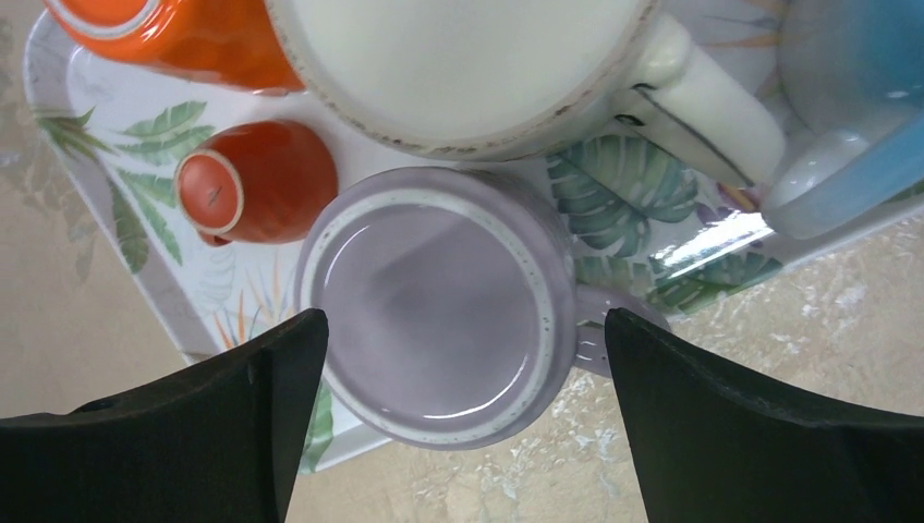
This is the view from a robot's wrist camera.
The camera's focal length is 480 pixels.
Horizontal move in the image needed to bring the lilac mug seen at (x=434, y=275) to the leaf-print tray seen at (x=678, y=244): right.
If the leaf-print tray seen at (x=678, y=244) were picked up and set down at the orange mug seen at (x=255, y=180), it would have traveled across the image to the left.
Toward the orange mug seen at (x=255, y=180), the lilac mug seen at (x=434, y=275) must move in the image in this vertical direction: up.
